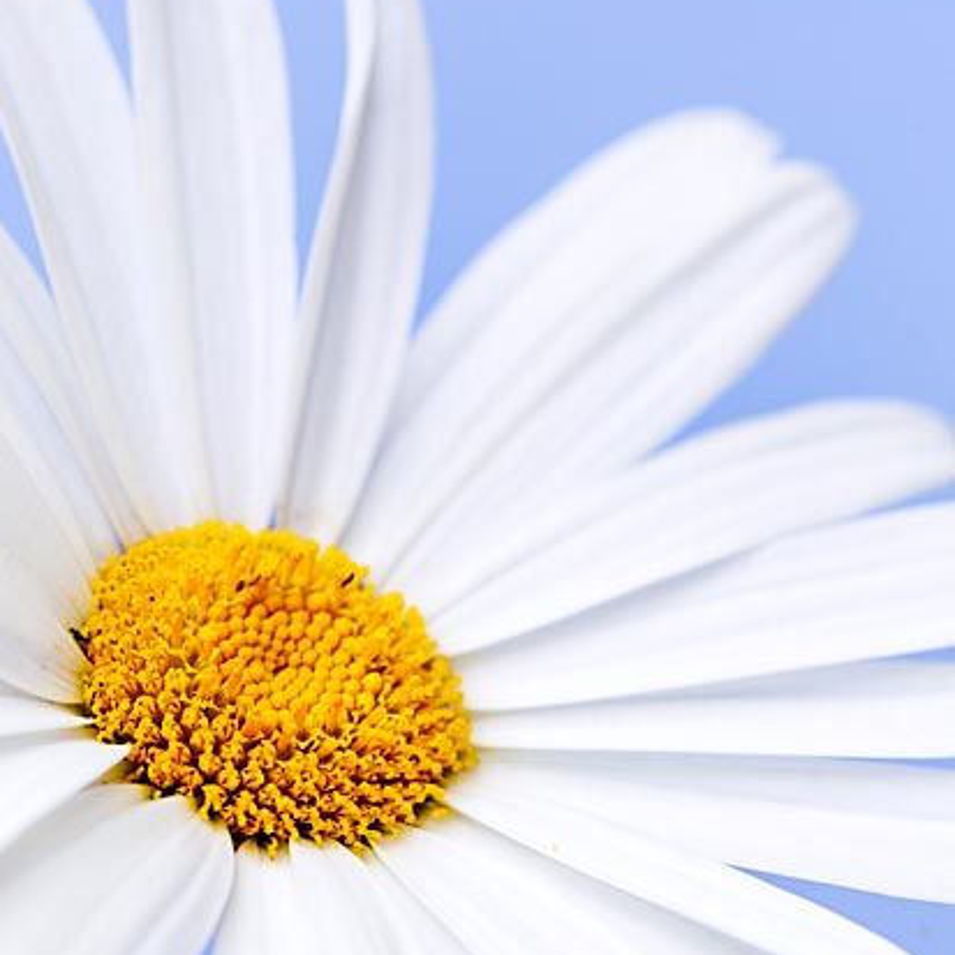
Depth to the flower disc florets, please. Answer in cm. 15 centimetres
